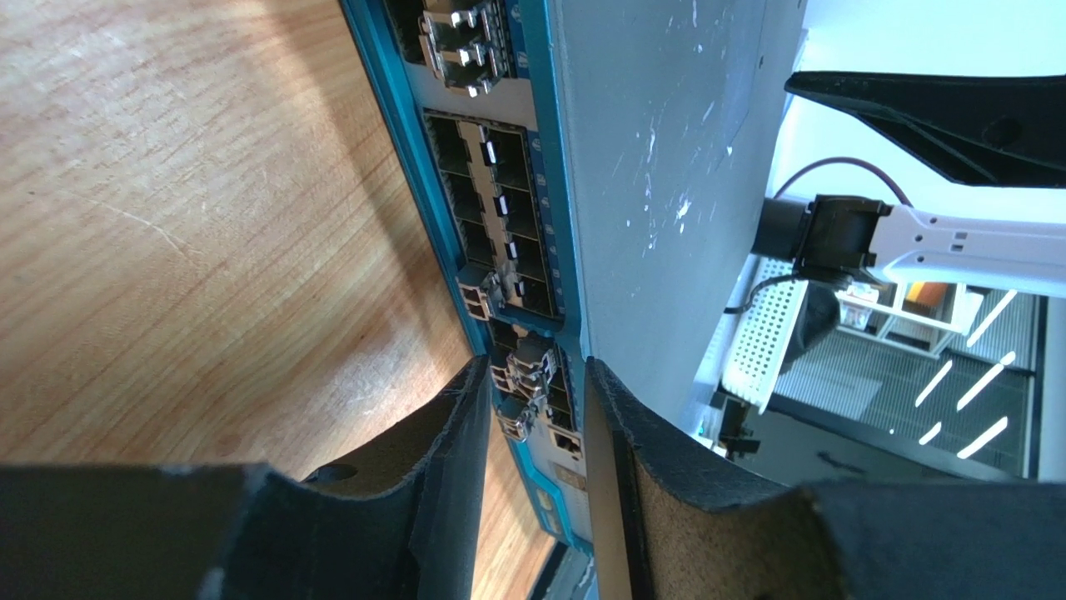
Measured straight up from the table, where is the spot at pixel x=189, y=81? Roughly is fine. Around 0 centimeters
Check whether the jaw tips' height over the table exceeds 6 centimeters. No
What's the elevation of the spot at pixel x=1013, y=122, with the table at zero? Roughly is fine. Around 13 centimeters
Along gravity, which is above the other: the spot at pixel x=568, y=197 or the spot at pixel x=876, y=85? The spot at pixel x=876, y=85
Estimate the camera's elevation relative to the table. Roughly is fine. Around 9 centimeters
